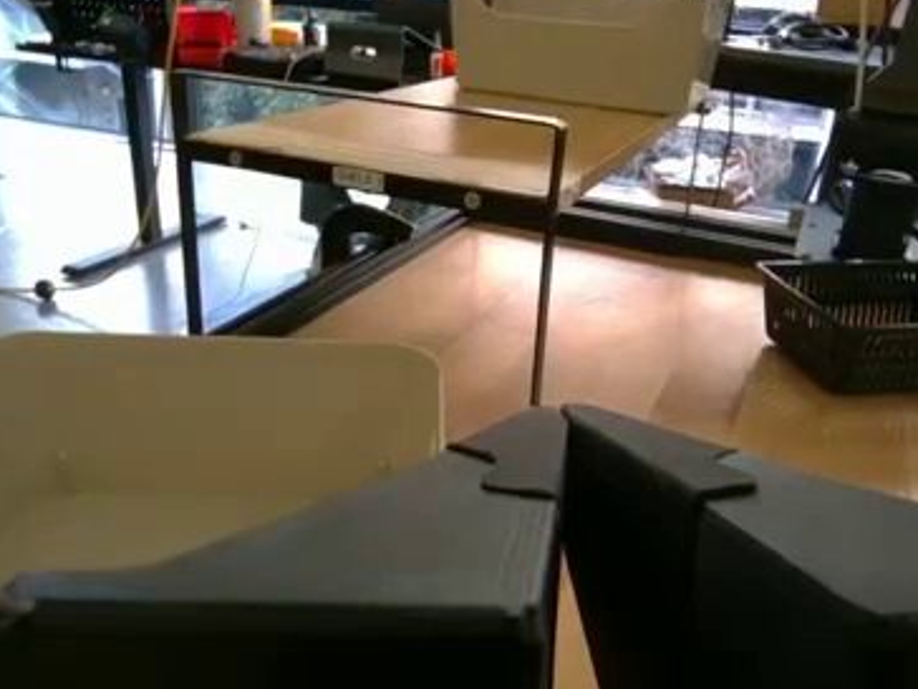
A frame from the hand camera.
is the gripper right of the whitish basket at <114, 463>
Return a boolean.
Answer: true
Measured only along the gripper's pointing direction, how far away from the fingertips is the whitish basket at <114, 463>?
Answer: 259mm
